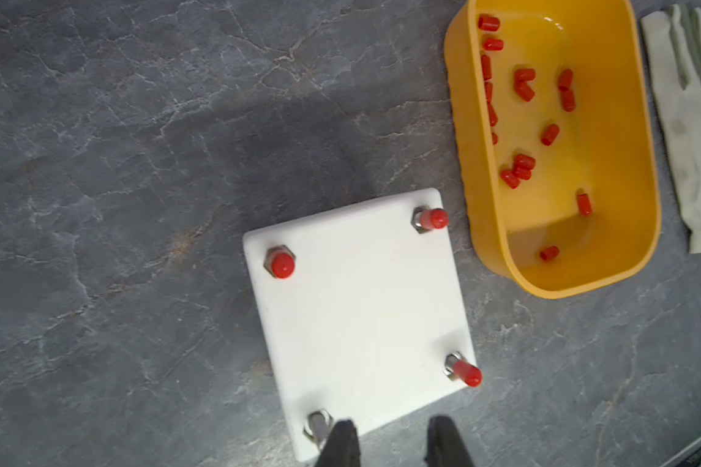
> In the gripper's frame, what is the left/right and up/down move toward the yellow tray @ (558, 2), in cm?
15.4 to the right; 7.6 up
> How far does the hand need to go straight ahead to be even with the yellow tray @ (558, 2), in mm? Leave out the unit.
345
